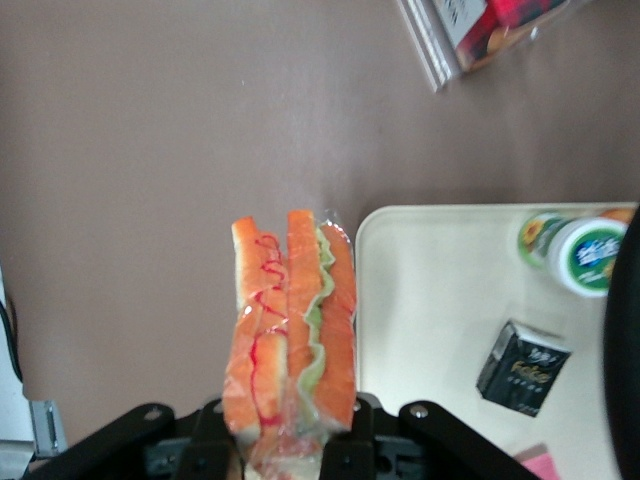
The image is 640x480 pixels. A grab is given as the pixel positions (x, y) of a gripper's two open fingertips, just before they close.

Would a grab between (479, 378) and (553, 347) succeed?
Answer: No

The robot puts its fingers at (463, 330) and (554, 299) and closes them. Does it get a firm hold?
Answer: No

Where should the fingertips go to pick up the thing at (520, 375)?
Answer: [[465, 358], [556, 387]]

